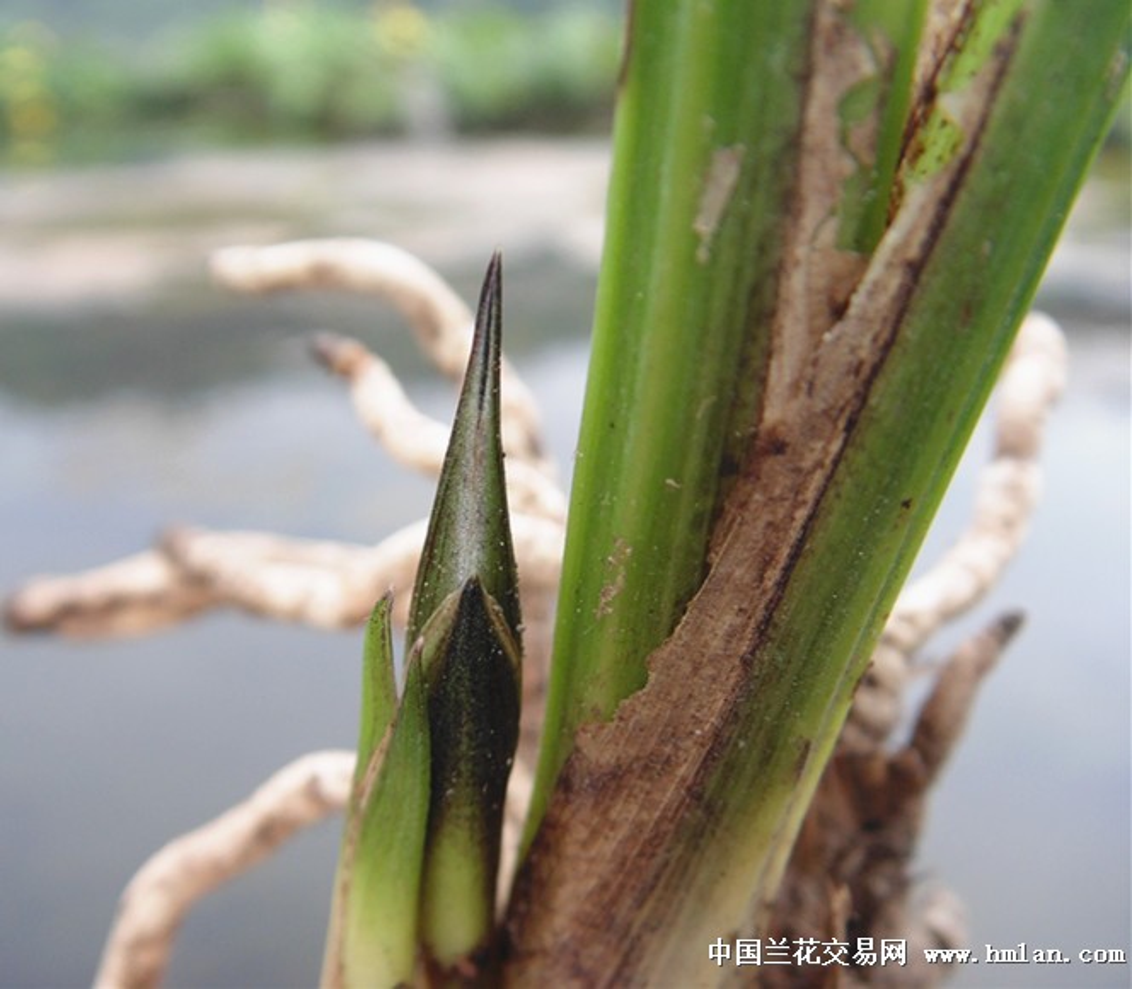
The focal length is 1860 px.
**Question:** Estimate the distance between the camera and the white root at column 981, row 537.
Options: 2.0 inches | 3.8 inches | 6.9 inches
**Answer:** 6.9 inches

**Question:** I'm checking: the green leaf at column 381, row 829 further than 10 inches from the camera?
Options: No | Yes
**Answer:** No

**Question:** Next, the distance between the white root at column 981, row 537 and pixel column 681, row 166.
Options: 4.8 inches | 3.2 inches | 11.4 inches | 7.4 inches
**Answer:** 3.2 inches

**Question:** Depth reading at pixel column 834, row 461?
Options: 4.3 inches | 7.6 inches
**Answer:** 4.3 inches

